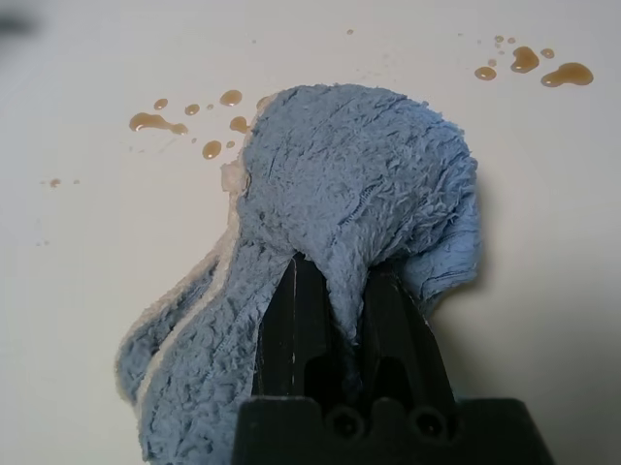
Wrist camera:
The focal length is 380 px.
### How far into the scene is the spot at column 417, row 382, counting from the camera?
0.072 m.

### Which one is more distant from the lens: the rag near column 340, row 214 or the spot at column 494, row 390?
The spot at column 494, row 390.

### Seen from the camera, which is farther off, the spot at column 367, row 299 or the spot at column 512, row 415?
The spot at column 367, row 299.

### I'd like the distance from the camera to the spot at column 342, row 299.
0.094 m.

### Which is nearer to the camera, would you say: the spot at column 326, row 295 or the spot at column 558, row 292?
The spot at column 326, row 295.

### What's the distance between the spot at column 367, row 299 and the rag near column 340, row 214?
0.024 m.

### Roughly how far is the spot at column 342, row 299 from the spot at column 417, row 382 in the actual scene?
0.028 m.

